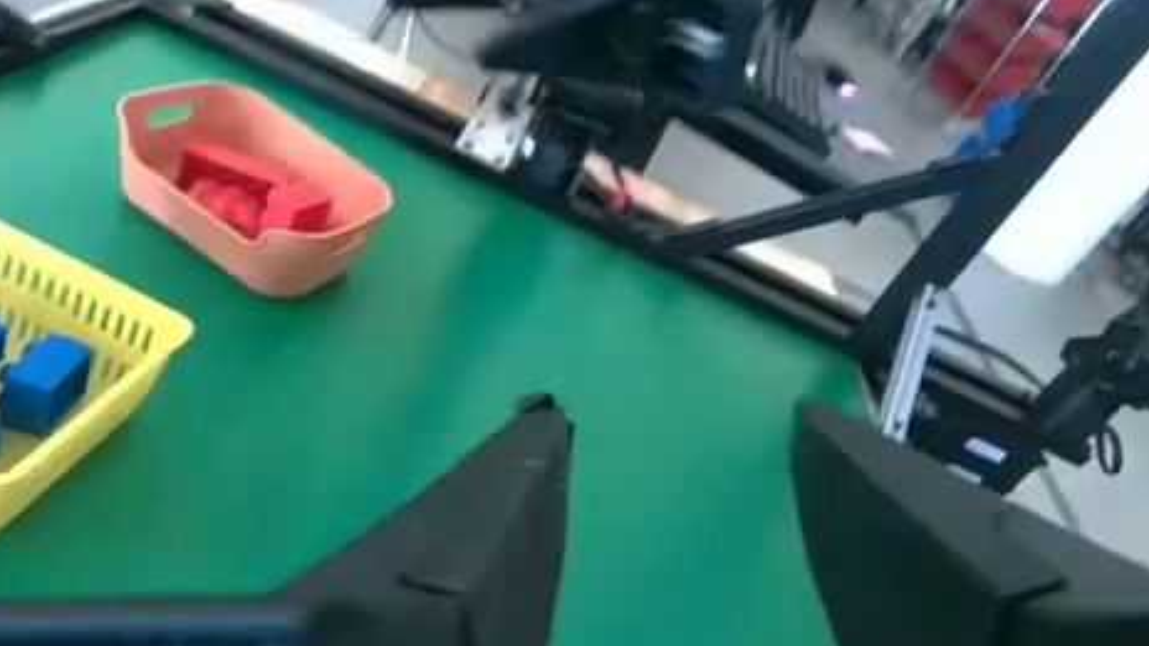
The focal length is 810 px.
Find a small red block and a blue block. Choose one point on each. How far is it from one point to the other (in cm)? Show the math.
Small red block: pixel (298, 206), depth ≈ 47.9 cm
Blue block: pixel (40, 379), depth ≈ 34.7 cm
Gap in the image plane ≈ 10.9 cm
Depth gap = 47.9 − 34.7 = 13.2 cm
Total distance = √(gap in the image plane² + depth gap²) = √(10.9² + 13.2²) = 17.1 cm
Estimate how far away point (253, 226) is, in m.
0.517
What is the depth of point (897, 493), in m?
0.076
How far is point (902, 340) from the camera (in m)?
0.804
